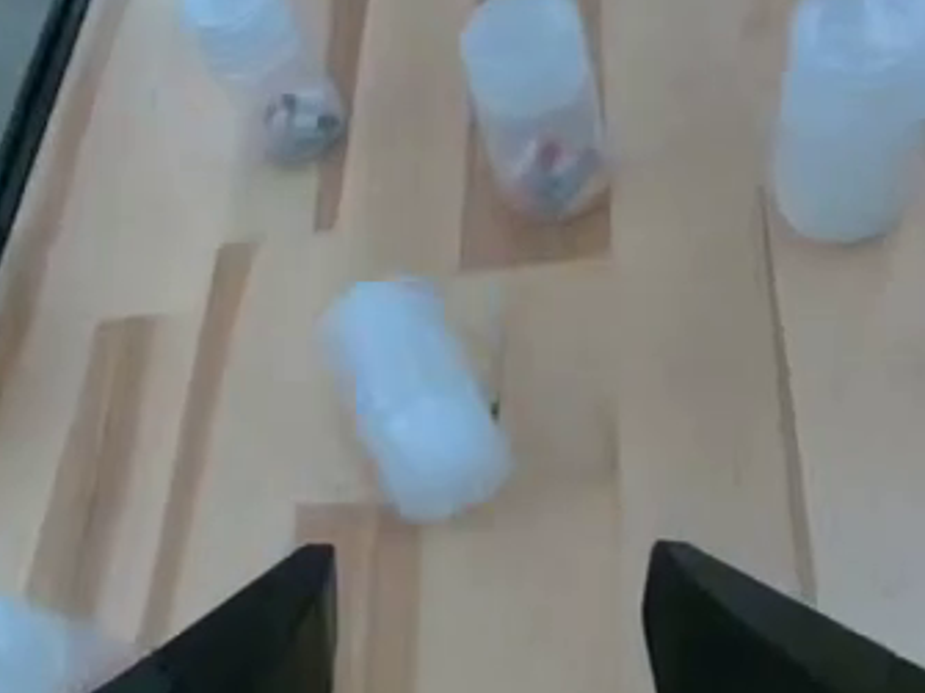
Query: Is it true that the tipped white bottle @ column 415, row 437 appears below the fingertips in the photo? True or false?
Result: False.
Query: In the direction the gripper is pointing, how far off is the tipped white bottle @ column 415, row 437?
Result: Approx. 11.2 cm.
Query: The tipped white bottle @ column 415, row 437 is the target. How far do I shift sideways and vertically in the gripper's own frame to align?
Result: 1.0 cm left, 2.4 cm down.
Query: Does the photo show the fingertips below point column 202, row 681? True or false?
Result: False.
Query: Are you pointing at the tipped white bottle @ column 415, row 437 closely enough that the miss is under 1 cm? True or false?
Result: False
